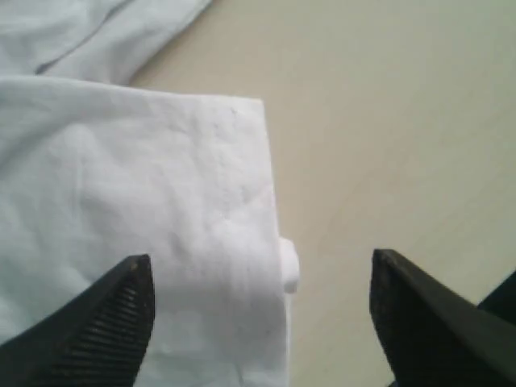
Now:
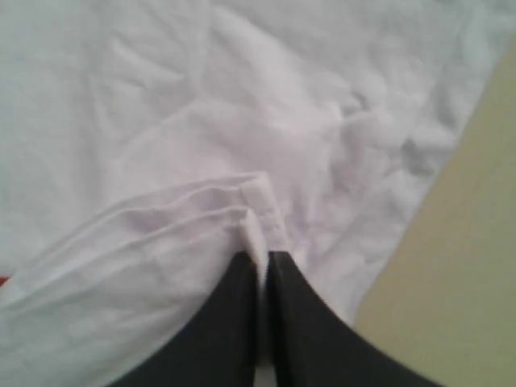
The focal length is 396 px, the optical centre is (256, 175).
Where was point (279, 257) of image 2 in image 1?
on the gripper
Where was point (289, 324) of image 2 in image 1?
on the gripper
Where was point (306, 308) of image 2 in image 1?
on the gripper
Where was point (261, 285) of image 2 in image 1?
on the gripper
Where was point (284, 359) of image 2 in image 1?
on the gripper
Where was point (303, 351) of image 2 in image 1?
on the gripper
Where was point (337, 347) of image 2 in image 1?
on the gripper
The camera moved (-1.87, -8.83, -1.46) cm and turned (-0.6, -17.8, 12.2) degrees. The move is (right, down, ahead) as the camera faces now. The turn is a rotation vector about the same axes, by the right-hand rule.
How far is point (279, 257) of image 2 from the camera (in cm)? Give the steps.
Match in image 1: it moves with the camera, so can't triangulate
Depth ≈ 11.0 cm
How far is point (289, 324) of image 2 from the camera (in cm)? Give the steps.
Match in image 1: it moves with the camera, so can't triangulate
Depth ≈ 7.7 cm
